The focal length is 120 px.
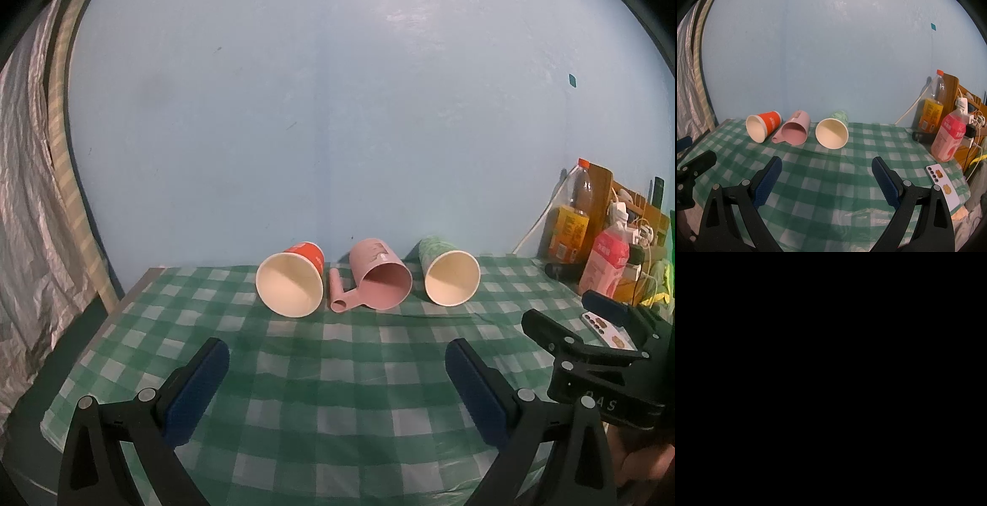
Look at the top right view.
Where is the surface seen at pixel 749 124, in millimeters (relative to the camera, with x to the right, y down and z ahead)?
(-249, -5, 324)

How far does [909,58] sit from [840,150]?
0.40 meters

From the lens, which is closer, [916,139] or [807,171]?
[807,171]

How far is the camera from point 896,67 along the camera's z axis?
1.073 ft

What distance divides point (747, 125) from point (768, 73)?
0.654 ft

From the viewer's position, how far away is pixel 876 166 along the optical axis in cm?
9.9

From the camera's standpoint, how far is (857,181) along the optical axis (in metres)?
0.23

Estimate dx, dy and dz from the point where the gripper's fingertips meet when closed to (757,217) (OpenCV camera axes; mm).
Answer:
(-36, 9, -90)

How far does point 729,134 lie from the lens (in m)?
0.34

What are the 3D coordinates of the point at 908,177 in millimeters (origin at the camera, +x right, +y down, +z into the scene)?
(196, 124, 223)

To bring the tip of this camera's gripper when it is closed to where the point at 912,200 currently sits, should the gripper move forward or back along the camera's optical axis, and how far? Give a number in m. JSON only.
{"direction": "back", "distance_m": 0.081}

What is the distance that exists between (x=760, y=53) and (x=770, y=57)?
5.3cm

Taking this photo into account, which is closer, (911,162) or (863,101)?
(911,162)

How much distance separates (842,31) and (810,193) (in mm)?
439

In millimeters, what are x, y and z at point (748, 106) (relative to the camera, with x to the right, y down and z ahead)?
(-343, -87, 432)

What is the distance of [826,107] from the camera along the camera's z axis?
42.0 centimetres

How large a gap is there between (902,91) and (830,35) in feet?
1.04

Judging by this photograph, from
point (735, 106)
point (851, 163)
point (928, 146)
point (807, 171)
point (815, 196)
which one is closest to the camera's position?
point (815, 196)

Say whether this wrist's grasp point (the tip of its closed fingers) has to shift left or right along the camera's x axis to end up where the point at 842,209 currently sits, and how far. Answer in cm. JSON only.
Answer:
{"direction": "right", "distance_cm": 2.5}

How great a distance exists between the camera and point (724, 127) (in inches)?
15.39

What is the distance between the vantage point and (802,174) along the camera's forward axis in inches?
9.58

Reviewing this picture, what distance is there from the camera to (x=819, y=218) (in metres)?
0.16

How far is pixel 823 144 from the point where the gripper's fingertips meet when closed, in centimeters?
19.7

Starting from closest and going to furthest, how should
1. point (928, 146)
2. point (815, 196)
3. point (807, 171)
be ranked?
point (815, 196) < point (807, 171) < point (928, 146)

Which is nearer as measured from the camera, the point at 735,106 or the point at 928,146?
the point at 928,146

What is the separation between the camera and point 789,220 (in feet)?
0.49

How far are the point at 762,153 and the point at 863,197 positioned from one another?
27.2 cm
